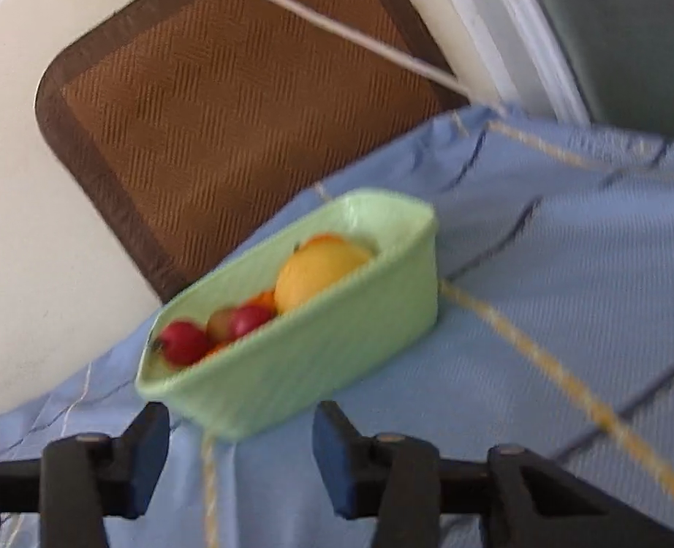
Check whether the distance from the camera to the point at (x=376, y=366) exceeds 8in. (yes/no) Yes
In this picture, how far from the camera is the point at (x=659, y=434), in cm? Around 14.9cm
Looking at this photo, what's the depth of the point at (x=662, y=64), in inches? Around 13.7in
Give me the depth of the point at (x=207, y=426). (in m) Around 0.262m
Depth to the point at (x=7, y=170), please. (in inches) Around 19.2in
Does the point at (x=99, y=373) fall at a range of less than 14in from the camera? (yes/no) No
